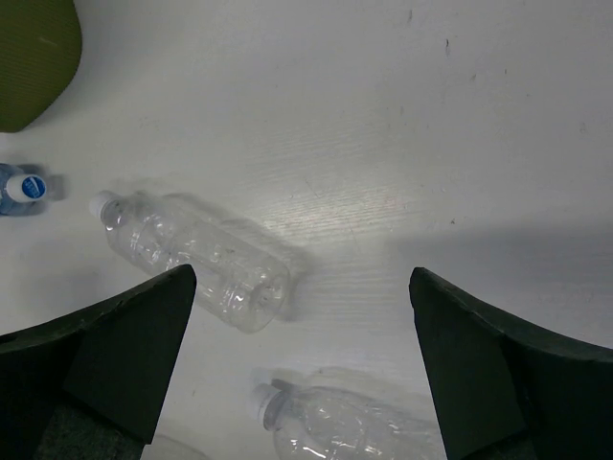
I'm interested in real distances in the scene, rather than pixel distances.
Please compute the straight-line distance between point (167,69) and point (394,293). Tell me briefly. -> Straight-line distance, point (167,69) to point (394,293): 11.6 inches.
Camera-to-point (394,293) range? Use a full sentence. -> From the lens, point (394,293) is about 11.1 inches away.
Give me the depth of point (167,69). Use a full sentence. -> Point (167,69) lies at roughly 14.1 inches from the camera.
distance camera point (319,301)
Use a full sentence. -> The camera is separated from point (319,301) by 12.1 inches.
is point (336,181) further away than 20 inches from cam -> Nope.
